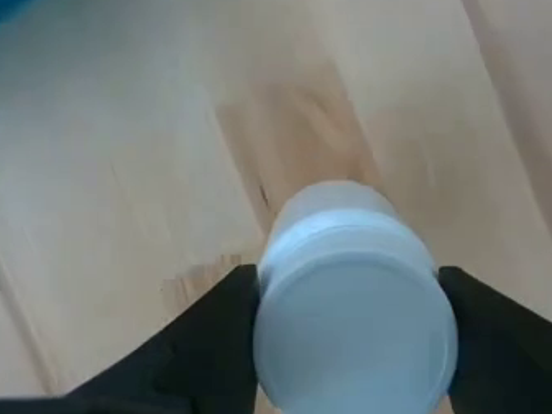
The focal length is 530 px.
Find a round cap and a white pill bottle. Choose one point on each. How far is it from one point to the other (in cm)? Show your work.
Round cap: pixel (263, 309), depth ≈ 8.8 cm
White pill bottle: pixel (352, 331), depth ≈ 8.8 cm
Offset in the image plane ≈ 1.5 cm
Depth offset = 8.8 − 8.8 = 0.0 cm
Total distance = √(offset in the image plane² + depth offset²) = √(1.5² + 0.0²) = 1.5 cm
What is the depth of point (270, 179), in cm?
17.2
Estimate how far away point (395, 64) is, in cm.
16.4
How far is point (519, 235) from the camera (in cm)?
16.6
